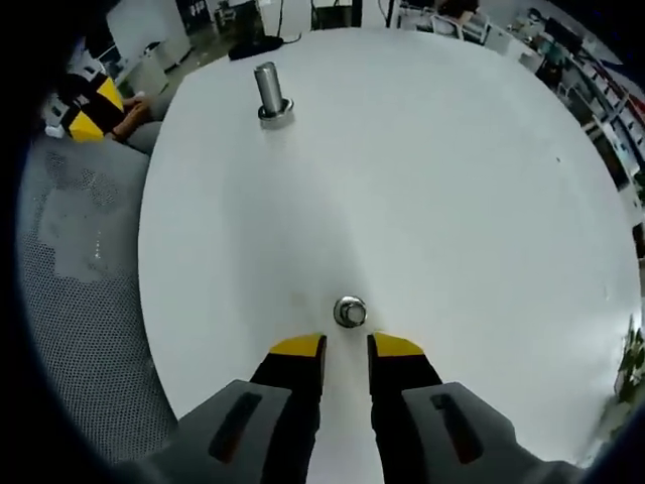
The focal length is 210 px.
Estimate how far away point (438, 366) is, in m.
0.119
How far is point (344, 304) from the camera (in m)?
0.135
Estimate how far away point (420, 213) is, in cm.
15.6
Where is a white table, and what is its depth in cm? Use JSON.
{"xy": [455, 183], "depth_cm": 16.5}
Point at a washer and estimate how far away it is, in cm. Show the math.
Position in the image: (350, 312)
Edge pixels: (334, 312), (366, 312)
Size in pixels = 366 - 334 = 32 px
Actual size ≈ 2.1 cm
Distance = focal length * actual size / size in pixels = 210 * 2.1 / 32 = 13.8 cm
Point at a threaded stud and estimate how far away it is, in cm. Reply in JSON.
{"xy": [269, 92], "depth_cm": 15.0}
